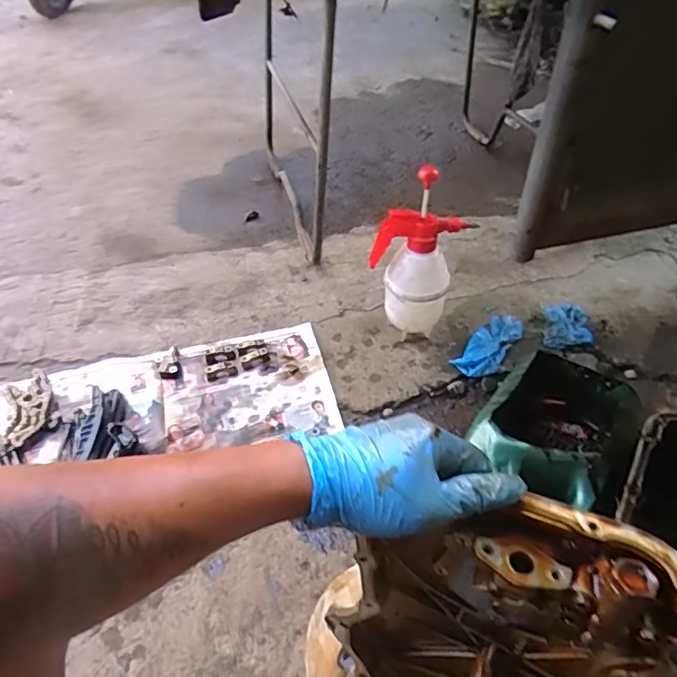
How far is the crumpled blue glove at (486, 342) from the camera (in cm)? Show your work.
Endpoints: (515, 318), (465, 376)
Physical size ≈ 14.4 cm
Apparent size = √((515 − 465)² + (376 − 318)²) = 77 px
Focal length ≈ 540 px
Distance = focal length × physical size ÷ apparent size = 540 × 14.4 ÷ 77 = 101.0 cm
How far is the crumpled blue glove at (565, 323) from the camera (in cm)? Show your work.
Endpoints: (542, 339), (594, 339)
Physical size ≈ 10.2 cm
Apparent size = 594 − 542 = 52 px
Distance = focal length × physical size ÷ apparent size = 540 × 10.2 ÷ 52 = 105.9 cm
